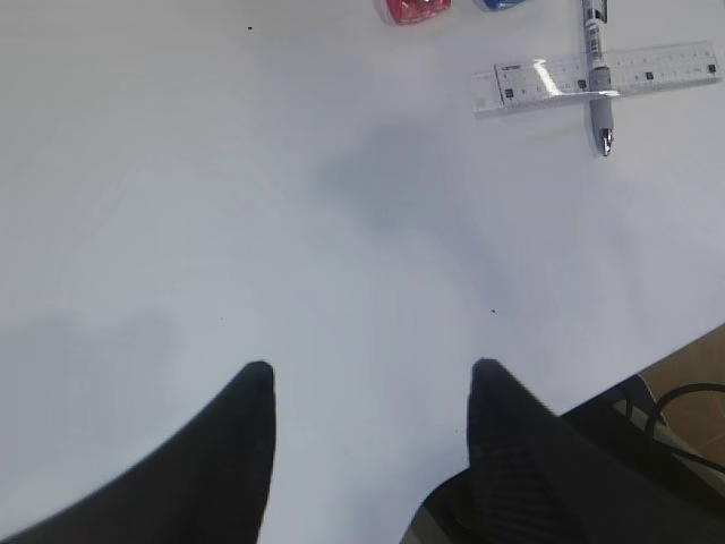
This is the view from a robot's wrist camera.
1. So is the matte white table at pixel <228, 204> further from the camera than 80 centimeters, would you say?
no
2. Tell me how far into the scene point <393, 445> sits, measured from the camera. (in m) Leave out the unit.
0.310
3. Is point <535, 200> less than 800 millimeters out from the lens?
yes
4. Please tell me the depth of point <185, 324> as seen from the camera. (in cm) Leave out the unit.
31.1
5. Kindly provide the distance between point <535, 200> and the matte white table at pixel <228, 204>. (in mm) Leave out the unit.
184
